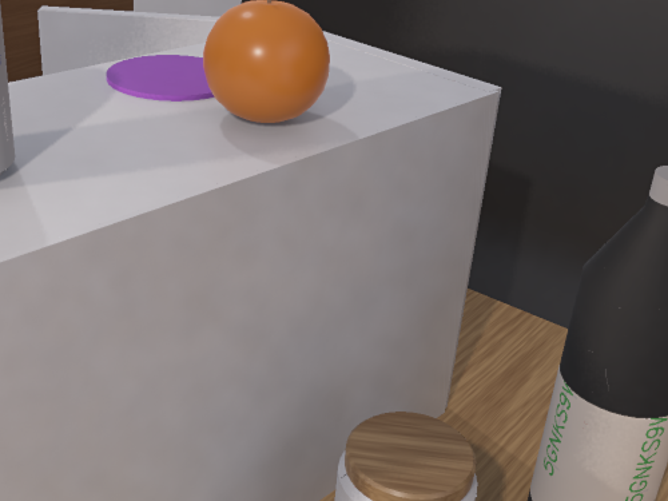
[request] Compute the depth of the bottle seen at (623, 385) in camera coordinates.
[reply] I'd say 23.7 inches.
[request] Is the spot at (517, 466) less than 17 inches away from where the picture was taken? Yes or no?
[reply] no
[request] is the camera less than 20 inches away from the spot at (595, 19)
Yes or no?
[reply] no
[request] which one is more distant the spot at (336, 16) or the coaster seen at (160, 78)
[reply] the spot at (336, 16)
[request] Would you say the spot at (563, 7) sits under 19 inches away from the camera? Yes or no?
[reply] no
